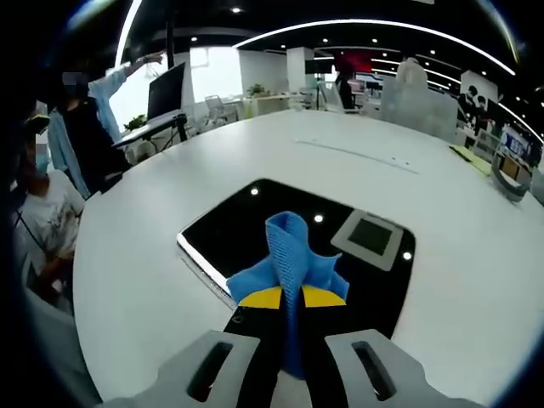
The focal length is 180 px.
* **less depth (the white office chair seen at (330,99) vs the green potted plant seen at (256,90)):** the white office chair
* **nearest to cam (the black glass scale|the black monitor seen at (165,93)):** the black glass scale
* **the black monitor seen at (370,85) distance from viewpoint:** 489.2 cm
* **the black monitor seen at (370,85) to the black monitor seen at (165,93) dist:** 699.6 cm
